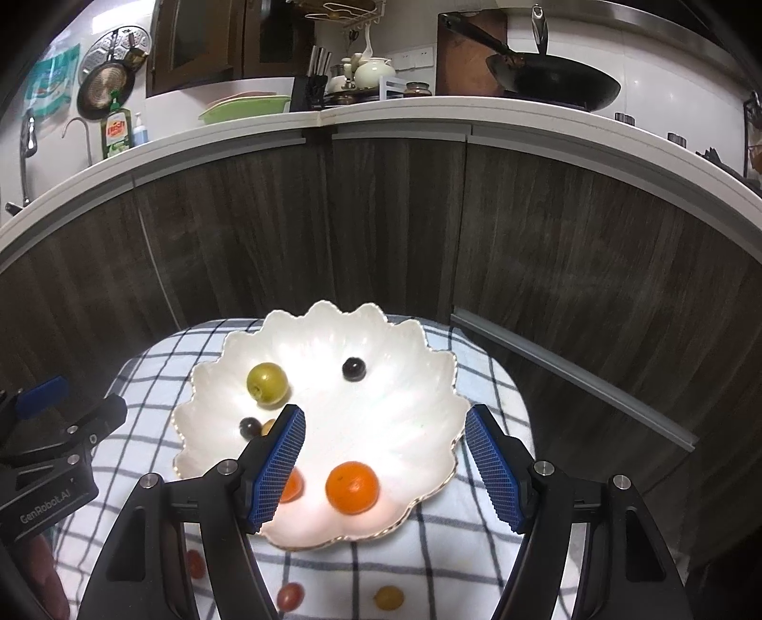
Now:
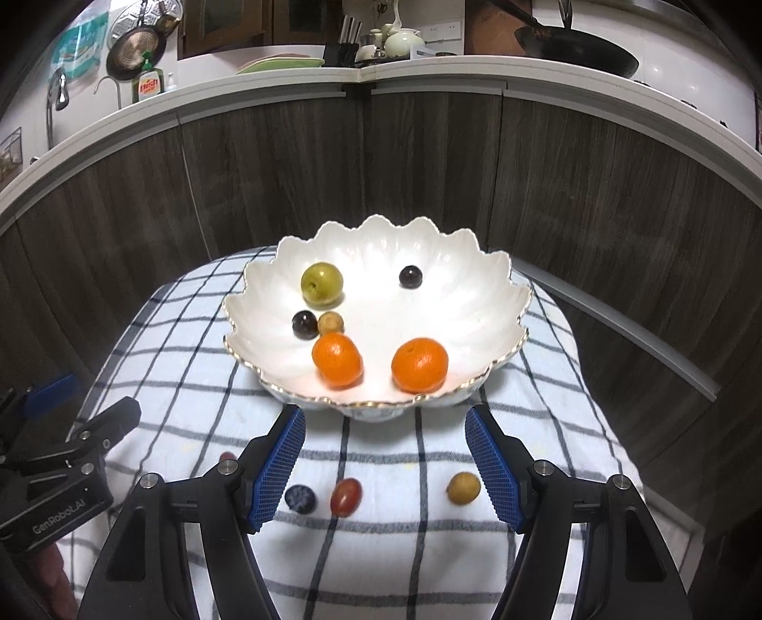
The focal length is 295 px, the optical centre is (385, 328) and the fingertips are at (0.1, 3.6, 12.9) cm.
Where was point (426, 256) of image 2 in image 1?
[370, 351]
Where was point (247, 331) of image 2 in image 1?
[196, 442]
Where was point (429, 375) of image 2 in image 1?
[358, 503]
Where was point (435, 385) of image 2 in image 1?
[367, 508]
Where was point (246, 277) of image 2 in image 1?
[194, 382]
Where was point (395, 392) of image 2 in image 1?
[330, 508]
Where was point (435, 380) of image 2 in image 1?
[366, 504]
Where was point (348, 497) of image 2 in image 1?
[291, 597]
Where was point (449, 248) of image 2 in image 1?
[394, 345]
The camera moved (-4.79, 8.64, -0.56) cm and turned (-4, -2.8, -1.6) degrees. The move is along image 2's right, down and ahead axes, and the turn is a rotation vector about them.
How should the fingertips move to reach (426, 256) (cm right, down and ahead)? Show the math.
Same point in image 1: (370, 351)
Lens distortion: small
Corrected for the turn = (370, 351) rotated by (4, 2.8, 1.6) degrees = (384, 330)
Shift in y = 330 - 256 = 74 px
Pixels from centre = 330 - 328 = 2 px
Depth = (focal length × move down - pixels from centre × move ahead) / shift = (295 × 8.64 - 2 × (-0.56)) / 74 = (2548.8 - (-1.12)) / 74 = 2549.92 / 74 = 34.5 cm
Right of the camera ≈ 4.9 cm
Down from the camera ≈ -8.6 cm
Offset = (right, down, depth) - fingertips = (4.9, -8.6, 34.5) - (0.1, 3.6, 12.9) = (4.8, -12.2, 21.6) cm
Between the fingers? no
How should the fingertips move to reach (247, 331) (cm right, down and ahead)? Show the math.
Same point in image 1: (196, 442)
Lens distortion: too large to triangulate
Depth ≈ 24.8 cm
Right of the camera ≈ -12.6 cm
Down from the camera ≈ 0.3 cm
Offset = (right, down, depth) - fingertips = (-12.6, 0.3, 24.8) - (0.1, 3.6, 12.9) = (-12.7, -3.3, 11.9) cm
Between the fingers? no
